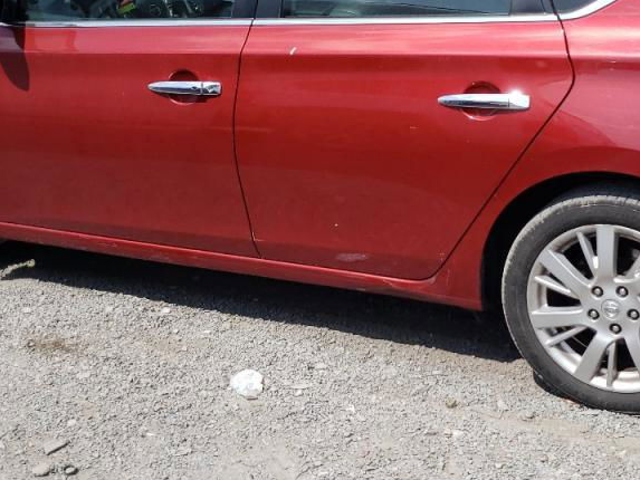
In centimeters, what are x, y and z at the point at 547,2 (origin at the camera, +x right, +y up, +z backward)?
(70, 73, -362)

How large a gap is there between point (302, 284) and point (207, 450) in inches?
53.1

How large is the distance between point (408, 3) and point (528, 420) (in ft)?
4.61

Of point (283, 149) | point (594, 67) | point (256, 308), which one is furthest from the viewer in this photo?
point (256, 308)

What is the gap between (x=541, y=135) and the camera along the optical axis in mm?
3603

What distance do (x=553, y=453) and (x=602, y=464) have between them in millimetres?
157

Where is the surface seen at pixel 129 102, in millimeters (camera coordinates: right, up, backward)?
(-689, 502, -4398)

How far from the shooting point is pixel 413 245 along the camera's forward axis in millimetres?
4008

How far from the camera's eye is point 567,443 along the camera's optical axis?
3.70m

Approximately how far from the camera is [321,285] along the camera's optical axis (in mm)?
4578

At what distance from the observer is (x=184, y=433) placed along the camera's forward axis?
12.9ft

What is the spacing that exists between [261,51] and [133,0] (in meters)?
0.67

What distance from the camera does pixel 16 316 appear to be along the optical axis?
195 inches

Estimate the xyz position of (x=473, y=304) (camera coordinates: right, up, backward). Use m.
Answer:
(0.51, -0.21, -4.00)

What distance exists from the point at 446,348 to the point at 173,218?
1.12m

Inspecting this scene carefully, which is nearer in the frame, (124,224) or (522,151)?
(522,151)

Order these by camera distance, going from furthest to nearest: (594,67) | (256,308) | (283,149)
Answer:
(256,308) → (283,149) → (594,67)

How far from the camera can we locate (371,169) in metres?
3.97

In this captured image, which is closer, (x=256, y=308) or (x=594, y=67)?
(x=594, y=67)

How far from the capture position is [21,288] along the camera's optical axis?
5.26m

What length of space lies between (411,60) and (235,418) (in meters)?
1.30

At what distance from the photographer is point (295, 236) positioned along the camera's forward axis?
13.9 ft

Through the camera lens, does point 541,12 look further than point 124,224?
No
